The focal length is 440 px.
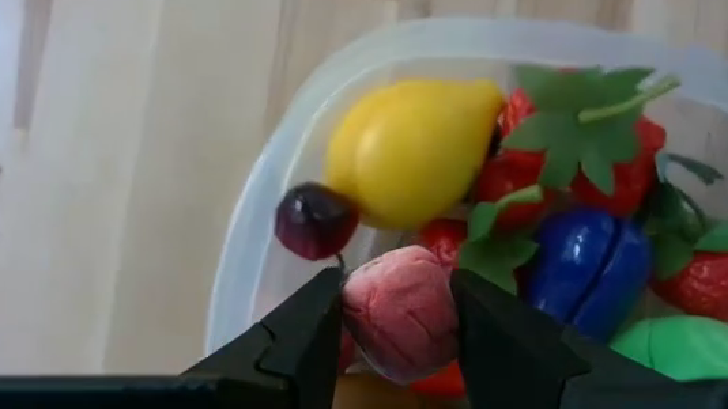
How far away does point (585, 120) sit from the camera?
0.12 m

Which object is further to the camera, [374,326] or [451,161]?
[451,161]

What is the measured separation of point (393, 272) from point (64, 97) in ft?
0.51

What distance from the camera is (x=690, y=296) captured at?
124 millimetres

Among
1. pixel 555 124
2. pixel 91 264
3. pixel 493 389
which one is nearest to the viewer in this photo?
pixel 493 389

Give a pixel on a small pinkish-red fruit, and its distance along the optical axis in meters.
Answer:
(400, 318), 0.089 meters

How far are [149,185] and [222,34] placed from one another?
0.06 metres

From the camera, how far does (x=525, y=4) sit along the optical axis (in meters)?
0.17

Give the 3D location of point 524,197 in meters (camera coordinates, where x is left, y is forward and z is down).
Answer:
(-0.043, 0.117, -0.002)

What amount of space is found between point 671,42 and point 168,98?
7.59 inches

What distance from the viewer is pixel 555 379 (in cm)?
6.0

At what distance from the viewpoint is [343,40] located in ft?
0.56

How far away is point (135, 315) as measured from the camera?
16.1cm

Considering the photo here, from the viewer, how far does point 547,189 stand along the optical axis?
0.12m

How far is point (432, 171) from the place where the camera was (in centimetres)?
11.8

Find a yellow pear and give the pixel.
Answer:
[408,150]

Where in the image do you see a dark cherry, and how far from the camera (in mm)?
(316,220), 115 mm

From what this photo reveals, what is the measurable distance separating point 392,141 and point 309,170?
0.178 ft

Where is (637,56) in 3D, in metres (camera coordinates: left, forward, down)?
(-0.104, 0.167, -0.056)

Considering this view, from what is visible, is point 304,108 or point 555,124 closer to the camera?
point 555,124
